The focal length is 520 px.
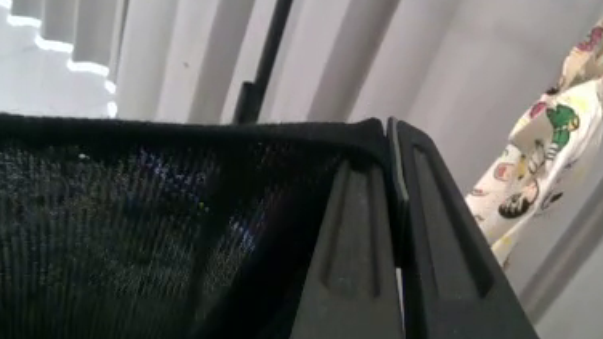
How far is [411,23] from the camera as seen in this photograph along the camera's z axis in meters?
0.967

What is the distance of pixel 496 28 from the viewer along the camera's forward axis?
863 millimetres

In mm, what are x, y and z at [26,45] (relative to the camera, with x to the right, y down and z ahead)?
(-968, -437, 1877)

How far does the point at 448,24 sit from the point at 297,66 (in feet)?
1.200

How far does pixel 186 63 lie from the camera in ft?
4.449

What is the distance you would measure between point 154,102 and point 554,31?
1067mm

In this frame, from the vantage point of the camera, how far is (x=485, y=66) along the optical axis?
2.928 feet

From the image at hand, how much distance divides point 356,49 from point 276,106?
9.98 inches

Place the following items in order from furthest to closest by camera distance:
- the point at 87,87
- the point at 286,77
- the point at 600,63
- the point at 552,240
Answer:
the point at 87,87
the point at 286,77
the point at 552,240
the point at 600,63

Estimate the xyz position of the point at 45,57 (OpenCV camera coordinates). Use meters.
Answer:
(-0.891, -0.394, 1.856)

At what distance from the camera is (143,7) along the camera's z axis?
139.2cm

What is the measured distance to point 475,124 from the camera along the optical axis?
36.75 inches

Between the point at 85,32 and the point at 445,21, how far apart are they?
134.2cm

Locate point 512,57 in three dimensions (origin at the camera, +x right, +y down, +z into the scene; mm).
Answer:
(362, -193, 860)

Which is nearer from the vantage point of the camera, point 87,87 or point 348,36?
point 348,36

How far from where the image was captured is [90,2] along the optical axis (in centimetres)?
173.5

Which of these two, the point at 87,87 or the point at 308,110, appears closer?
the point at 308,110

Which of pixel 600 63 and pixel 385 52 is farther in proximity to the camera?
pixel 385 52

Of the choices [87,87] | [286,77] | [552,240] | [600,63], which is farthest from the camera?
[87,87]

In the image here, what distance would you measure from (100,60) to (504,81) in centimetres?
141.6

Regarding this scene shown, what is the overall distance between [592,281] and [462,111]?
378 millimetres

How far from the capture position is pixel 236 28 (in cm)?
124.1

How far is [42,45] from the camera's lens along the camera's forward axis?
1902 millimetres
